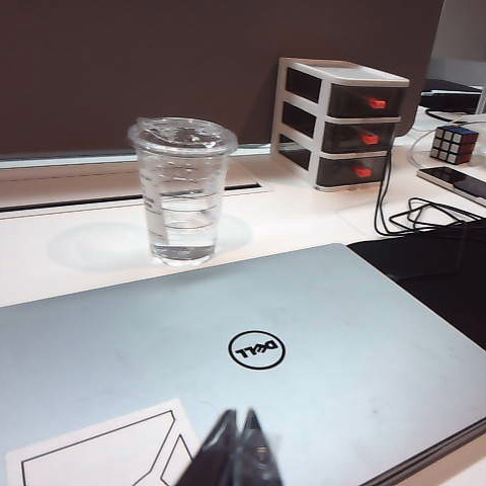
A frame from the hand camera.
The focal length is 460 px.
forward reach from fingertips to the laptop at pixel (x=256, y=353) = 17.6 centimeters
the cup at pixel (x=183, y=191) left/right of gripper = left
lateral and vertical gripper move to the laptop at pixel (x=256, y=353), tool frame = 1.2 centimeters left, 14.0 centimeters down
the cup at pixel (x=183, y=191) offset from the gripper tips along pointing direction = 30.7 centimeters
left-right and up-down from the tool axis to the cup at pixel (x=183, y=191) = 8.2 centimeters left, 7.5 centimeters down
